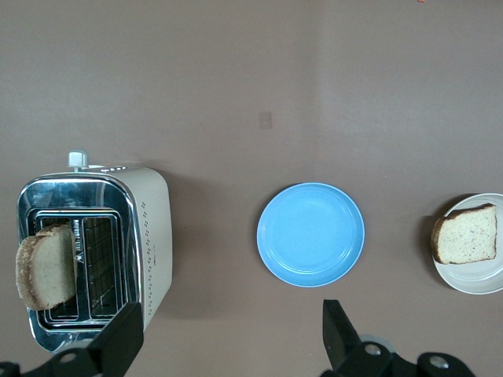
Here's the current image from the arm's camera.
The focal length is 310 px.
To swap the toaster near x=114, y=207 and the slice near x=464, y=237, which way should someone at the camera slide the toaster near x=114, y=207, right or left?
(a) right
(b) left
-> (a) right
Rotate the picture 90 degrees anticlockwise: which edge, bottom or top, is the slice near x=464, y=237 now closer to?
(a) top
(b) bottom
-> (a) top
